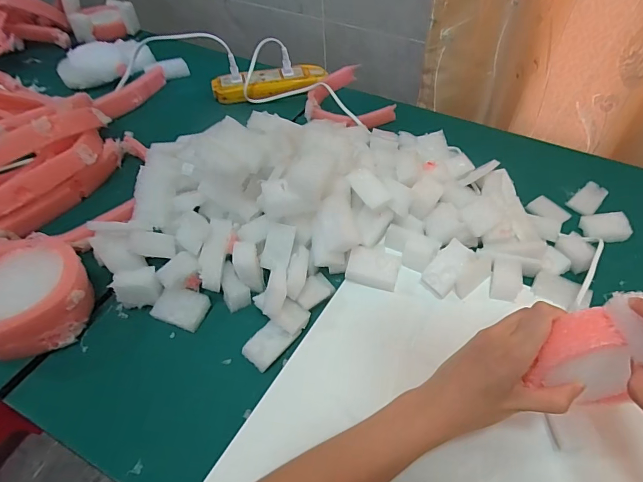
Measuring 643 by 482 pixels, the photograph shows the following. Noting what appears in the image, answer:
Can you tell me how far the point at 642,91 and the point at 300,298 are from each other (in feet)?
1.59

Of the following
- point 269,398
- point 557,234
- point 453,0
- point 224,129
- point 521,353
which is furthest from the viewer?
point 453,0

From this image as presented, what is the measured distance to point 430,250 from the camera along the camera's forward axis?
0.40 m

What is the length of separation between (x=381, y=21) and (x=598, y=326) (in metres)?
0.65

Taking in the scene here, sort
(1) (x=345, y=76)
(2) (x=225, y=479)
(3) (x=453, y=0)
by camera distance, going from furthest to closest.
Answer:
(1) (x=345, y=76), (3) (x=453, y=0), (2) (x=225, y=479)

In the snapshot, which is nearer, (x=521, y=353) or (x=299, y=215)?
(x=521, y=353)

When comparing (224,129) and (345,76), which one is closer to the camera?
(224,129)

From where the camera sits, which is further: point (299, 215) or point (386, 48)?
point (386, 48)

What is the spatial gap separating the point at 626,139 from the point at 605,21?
0.23m

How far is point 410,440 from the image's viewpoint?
258 mm

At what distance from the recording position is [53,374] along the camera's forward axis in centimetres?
37.9

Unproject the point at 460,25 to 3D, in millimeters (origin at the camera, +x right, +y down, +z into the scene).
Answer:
(212, -325, 581)

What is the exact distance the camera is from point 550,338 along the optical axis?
0.25m

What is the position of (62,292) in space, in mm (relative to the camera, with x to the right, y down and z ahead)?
(-222, 45, 365)

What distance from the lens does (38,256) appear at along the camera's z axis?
15.48 inches

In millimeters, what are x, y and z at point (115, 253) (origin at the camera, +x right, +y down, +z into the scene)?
(-206, 12, 420)

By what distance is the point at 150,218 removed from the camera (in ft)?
1.37

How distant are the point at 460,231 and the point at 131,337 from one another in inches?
13.44

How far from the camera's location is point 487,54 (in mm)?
603

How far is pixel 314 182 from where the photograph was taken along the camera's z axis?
1.232 feet

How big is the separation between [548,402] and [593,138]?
1.407 feet

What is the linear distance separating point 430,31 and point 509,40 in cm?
12.1

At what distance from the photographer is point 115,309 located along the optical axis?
0.41 m
